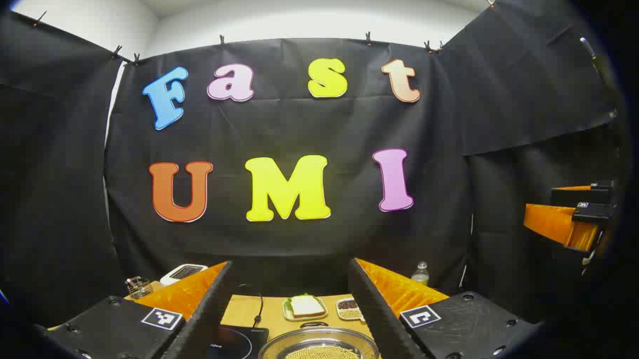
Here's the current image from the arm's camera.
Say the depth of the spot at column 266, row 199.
Approx. 0.905 m
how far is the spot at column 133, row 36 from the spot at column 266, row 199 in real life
Approx. 1.704 m
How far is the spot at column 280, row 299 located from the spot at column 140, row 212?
Approx. 0.763 m
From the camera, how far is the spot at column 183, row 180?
Approx. 0.851 m
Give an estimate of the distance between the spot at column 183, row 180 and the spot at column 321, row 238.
Approx. 0.661 m
